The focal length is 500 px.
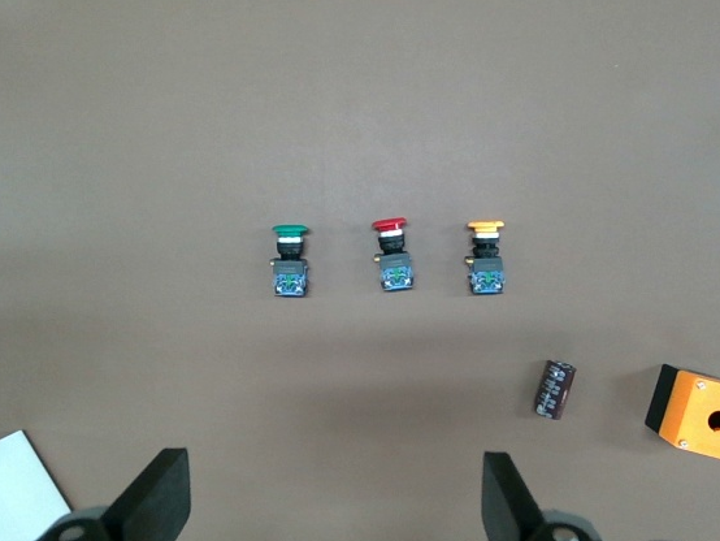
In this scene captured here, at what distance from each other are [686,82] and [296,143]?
0.437 m

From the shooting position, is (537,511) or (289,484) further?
(289,484)

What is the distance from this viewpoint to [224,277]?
0.586m

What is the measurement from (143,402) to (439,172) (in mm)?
440

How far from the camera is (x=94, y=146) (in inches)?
22.97

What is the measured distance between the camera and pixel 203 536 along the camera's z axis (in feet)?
1.996

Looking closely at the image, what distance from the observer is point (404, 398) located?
1.917 ft

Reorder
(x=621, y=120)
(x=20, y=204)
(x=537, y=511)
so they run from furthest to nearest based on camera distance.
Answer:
(x=20, y=204) > (x=621, y=120) > (x=537, y=511)

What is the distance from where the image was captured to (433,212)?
56.8cm

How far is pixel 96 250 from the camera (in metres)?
0.591

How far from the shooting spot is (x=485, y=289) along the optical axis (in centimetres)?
54.5

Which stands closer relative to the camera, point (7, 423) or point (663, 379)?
point (663, 379)

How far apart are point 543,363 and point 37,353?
1.964ft

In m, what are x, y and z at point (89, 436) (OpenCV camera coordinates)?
(-0.327, 0.200, 0.607)

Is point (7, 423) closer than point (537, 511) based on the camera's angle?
No

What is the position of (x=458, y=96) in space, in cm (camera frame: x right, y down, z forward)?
(10.9, -19.2, 55.8)

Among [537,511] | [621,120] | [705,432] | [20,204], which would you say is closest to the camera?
[537,511]

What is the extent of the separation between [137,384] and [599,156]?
23.44 inches

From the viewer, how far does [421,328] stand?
0.578m

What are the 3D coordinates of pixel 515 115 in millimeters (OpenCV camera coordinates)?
(173, -172, 556)

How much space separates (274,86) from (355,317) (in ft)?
0.905

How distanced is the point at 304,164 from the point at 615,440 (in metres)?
0.482

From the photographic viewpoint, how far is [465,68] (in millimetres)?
556
